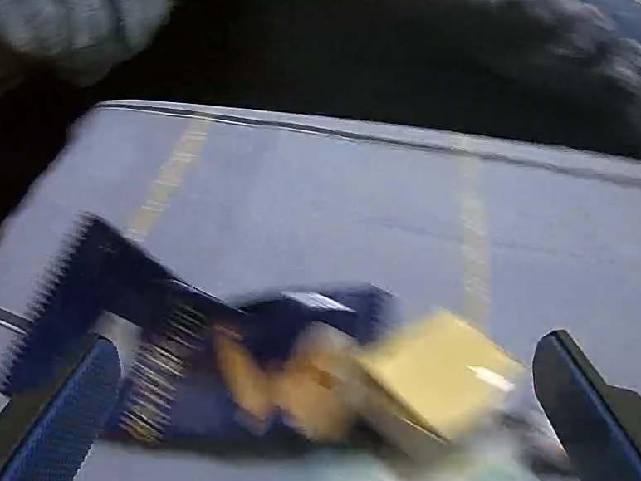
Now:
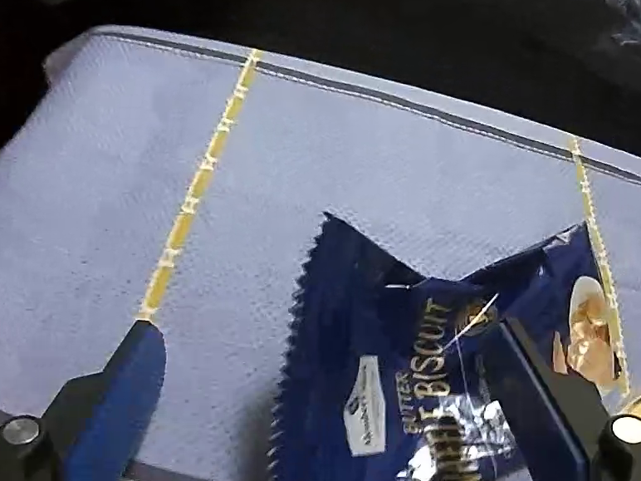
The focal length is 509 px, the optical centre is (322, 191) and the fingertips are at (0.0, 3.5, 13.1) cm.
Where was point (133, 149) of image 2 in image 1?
[110, 195]
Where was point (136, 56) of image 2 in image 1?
[125, 120]
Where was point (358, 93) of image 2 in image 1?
[282, 127]
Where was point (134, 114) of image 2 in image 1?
[115, 167]
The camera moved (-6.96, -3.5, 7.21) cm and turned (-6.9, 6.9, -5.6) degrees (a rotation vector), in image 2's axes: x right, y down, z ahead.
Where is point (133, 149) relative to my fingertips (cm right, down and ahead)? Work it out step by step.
In image 1: (110, 195)
Lens distortion: too large to triangulate
Estimated depth: about 16.7 cm
Right of the camera: about -6.5 cm
Down from the camera: about -1.5 cm
Offset = (right, down, depth) - fingertips = (-6.5, -1.5, 16.7) - (0.0, 3.5, 13.1) = (-6.5, -5.0, 3.6) cm
Between the fingers? no
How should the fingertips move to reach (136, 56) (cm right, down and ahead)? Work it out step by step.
In image 1: (125, 120)
Lens distortion: large, but it mostly cancels out here
Without the rotation = (125, 120) rotated by (6.9, -6.9, 5.6) degrees = (56, 26)
Disparity in x = 56 - 136 = -80 px
Pixels from centre = 56 - 322 = -266 px
Depth = (focal length * move right - pixels from centre * move ahead) / disparity = (509 * (-6.96) - (-266) * 7.21) / (-80) = (-3542.64 - (-1917.86)) / (-80) = -1624.78 / (-80) = 20.3 cm
Right of the camera: about -7.9 cm
Down from the camera: about -5.7 cm
Offset = (right, down, depth) - fingertips = (-7.9, -5.7, 20.3) - (0.0, 3.5, 13.1) = (-7.9, -9.2, 7.2) cm
Between the fingers? no
